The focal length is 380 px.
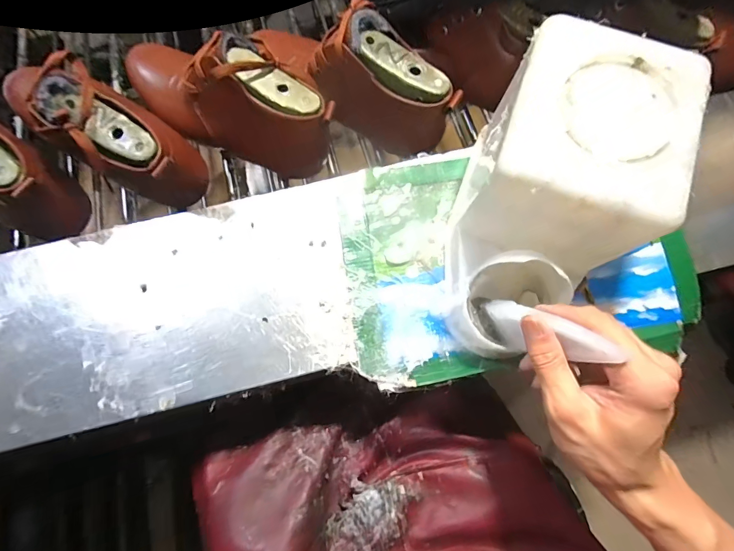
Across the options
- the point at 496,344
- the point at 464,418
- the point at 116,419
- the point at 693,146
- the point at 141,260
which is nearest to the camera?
the point at 693,146

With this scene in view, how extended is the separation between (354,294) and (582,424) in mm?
224

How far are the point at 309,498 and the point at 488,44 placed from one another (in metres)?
0.554

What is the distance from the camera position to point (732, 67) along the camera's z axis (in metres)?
0.535

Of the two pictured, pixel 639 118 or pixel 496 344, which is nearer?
pixel 639 118

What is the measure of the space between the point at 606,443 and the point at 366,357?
20.5 cm

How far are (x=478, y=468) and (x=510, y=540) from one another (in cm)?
7.6

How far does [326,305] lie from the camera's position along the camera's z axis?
39.7 cm

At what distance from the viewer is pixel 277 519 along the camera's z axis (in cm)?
40.4

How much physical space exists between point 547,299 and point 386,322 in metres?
0.153

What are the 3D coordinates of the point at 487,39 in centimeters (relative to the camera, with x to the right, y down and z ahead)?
(13.9, -27.1, 43.4)

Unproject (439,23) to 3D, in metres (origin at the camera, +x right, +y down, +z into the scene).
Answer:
(0.086, -0.296, 0.443)

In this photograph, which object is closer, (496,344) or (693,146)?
(693,146)

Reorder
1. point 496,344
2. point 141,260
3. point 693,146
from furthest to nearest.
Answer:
1. point 141,260
2. point 496,344
3. point 693,146

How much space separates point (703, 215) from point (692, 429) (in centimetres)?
56.1

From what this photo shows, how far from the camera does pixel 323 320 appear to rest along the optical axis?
39.4cm

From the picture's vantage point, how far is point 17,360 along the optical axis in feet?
1.241

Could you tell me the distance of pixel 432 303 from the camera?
0.384 metres

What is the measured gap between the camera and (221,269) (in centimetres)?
41.1

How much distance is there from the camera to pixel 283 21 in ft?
1.892

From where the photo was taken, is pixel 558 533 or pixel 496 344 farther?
pixel 558 533

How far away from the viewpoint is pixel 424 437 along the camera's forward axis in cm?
45.9

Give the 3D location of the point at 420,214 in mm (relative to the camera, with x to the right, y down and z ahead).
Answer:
(59, -66, 412)
